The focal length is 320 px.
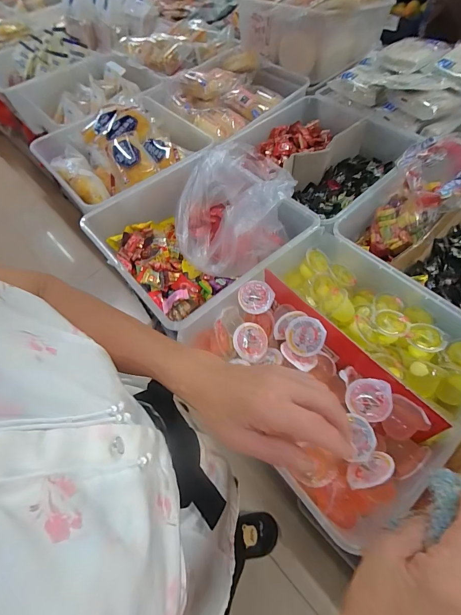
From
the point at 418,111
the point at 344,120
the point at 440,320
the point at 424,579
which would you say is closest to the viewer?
the point at 424,579

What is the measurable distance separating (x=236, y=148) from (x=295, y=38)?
0.362 m

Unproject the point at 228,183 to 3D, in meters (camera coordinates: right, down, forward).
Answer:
(-0.002, -0.232, 0.579)

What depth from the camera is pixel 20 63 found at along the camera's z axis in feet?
3.046

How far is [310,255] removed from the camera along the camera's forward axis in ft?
1.614

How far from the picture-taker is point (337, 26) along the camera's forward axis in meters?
0.632

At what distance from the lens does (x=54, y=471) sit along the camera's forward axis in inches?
7.94

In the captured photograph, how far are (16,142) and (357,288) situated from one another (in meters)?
2.407

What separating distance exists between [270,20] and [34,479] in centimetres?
93.2

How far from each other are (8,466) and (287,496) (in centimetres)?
111.0

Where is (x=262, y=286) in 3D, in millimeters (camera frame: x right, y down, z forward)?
(46, -34, 460)

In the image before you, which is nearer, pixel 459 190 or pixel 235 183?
pixel 459 190

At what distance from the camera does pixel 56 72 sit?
0.850 meters

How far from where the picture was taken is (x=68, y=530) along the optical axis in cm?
19.2

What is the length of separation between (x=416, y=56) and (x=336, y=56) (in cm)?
23.7

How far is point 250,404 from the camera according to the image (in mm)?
275

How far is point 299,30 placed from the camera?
65.1 centimetres

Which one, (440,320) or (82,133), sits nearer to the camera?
(440,320)

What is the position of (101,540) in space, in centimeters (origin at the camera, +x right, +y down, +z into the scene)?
(-7.4, 13.2, 20.2)

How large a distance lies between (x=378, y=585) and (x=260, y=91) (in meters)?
0.875

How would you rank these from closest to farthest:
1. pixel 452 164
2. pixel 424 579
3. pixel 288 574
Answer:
pixel 424 579 → pixel 452 164 → pixel 288 574

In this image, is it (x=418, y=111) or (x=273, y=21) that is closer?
(x=418, y=111)

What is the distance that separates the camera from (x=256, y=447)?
0.281 meters
